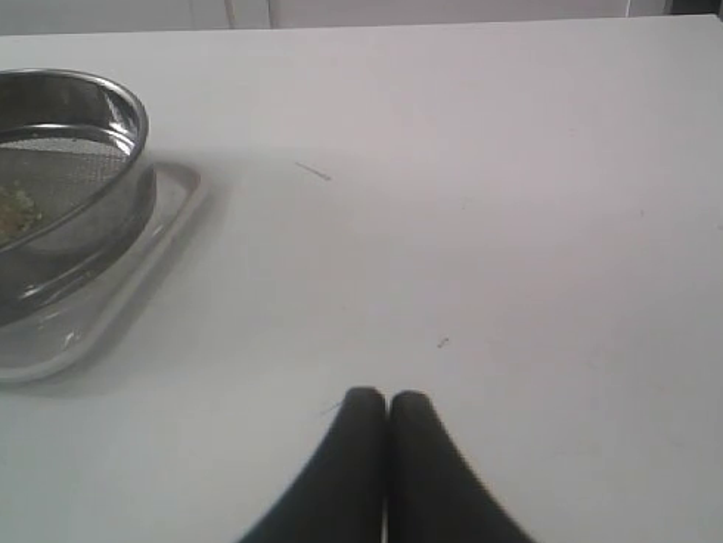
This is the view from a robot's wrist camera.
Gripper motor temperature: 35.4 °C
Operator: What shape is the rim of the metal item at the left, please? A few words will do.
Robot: Round, partly out of view
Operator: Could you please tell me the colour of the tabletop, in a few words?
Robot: White or off-white
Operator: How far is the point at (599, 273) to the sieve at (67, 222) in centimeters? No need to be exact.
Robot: Approximately 27 cm
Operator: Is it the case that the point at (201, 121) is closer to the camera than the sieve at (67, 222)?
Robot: No
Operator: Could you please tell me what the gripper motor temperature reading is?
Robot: The gripper motor temperature reads 35.4 °C.
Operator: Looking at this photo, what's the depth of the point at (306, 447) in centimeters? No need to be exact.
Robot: Approximately 31 cm
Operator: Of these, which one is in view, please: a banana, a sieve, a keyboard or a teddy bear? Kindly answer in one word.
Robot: Sieve
